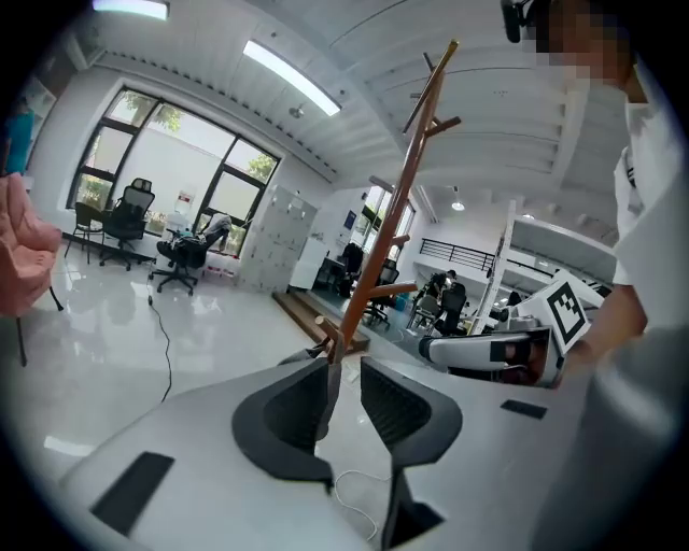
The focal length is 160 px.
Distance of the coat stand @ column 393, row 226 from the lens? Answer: The camera is 1ft from the coat stand @ column 393, row 226.
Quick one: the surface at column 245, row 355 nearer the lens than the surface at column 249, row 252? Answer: Yes.
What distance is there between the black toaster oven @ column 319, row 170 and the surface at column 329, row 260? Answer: I don't see a black toaster oven.
